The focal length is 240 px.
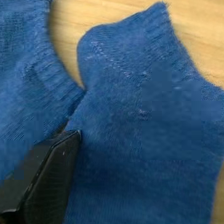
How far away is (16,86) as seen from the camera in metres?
0.118

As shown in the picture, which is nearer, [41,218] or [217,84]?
[41,218]

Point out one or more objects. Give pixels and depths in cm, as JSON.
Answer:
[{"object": "outer blue sock", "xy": [148, 148], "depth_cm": 10.1}]

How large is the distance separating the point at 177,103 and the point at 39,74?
6.8cm

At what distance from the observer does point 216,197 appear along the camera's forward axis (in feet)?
0.347

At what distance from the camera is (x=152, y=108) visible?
110 millimetres

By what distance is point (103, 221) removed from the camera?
97 millimetres

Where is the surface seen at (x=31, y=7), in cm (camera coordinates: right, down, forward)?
(-4.3, -5.7, 13.5)

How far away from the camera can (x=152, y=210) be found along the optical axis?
3.85 inches

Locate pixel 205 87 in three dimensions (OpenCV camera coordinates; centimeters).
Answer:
(4.6, -1.2, 11.3)

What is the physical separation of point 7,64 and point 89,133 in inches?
2.32

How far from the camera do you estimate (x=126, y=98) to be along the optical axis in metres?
0.110

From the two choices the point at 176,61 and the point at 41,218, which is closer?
the point at 41,218

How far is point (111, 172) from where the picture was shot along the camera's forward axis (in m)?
0.101

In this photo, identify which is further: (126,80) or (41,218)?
(126,80)

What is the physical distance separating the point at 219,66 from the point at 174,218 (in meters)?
0.084

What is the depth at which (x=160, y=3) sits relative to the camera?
126 mm

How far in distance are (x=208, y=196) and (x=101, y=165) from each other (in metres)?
0.049
